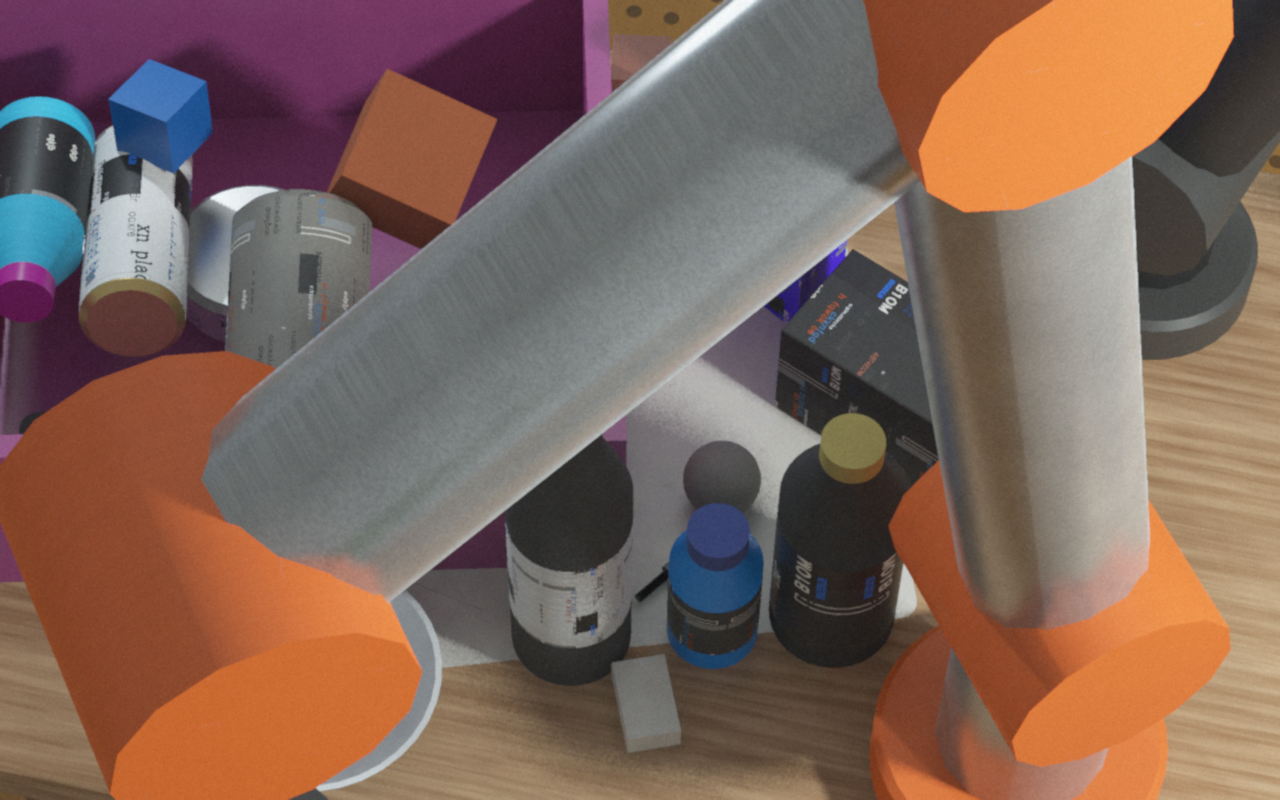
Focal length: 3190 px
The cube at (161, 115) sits 1.62 m from the camera.
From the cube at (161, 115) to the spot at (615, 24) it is 1.23 m.
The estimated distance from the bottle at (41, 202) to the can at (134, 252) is 0.05 m.
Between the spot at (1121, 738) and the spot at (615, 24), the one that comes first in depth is the spot at (1121, 738).
